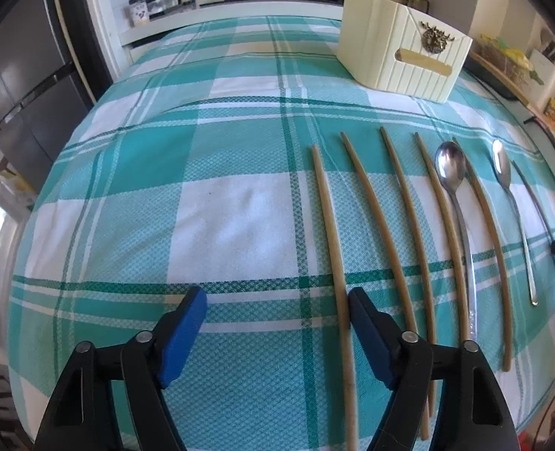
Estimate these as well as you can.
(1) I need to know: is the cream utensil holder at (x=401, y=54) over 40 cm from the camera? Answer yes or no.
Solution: No.
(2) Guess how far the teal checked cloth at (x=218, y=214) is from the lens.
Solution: 14.2 cm.
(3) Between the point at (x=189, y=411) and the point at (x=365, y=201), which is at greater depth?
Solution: The point at (x=365, y=201).
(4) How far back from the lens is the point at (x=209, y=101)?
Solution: 20.4 cm.
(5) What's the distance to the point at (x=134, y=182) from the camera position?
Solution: 15.6 cm.
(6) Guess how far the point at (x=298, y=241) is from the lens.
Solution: 13.4 cm.
